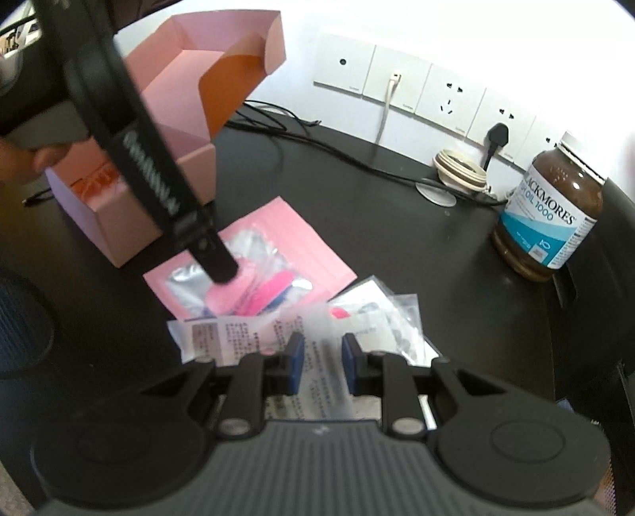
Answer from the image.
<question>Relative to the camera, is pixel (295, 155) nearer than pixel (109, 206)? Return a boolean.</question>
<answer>False</answer>
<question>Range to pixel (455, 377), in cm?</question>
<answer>8 cm</answer>
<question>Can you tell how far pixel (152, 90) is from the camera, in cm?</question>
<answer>25 cm</answer>
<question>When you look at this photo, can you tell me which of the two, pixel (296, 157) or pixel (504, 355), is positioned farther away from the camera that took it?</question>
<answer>Pixel (296, 157)</answer>
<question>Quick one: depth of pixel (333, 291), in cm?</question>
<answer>19 cm</answer>
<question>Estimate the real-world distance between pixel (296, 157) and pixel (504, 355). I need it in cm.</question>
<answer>31 cm</answer>
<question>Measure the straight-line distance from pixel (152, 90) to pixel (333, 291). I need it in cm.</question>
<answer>31 cm</answer>
